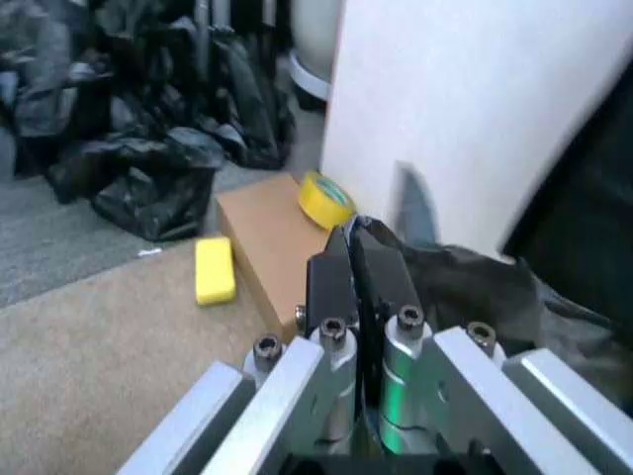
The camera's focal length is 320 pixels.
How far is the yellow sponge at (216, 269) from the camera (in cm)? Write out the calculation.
True span ≈ 6.8 cm
Edges: (194, 271), (234, 269)
Span in pixels = √((234 - 194)² + (271 - 269)²) = 40 px
Depth = focal length · true span / span in pixels = 320 · 6.8 / 40 = 54.4 cm
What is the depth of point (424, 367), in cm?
8.2
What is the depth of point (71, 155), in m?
0.618
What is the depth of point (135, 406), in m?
0.432
